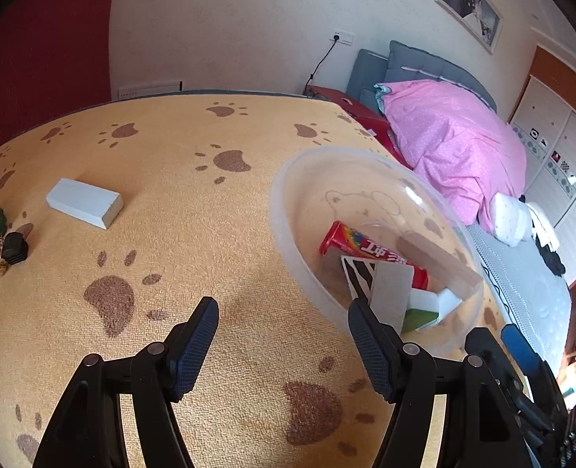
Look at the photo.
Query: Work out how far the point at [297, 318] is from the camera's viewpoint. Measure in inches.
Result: 6.0 in
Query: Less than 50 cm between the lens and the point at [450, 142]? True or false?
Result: false
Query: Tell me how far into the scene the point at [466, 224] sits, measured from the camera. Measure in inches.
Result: 34.8 in
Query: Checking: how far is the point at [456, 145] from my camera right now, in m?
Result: 0.843 m
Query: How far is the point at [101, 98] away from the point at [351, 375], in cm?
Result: 145.9 cm
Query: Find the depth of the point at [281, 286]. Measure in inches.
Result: 6.5 in
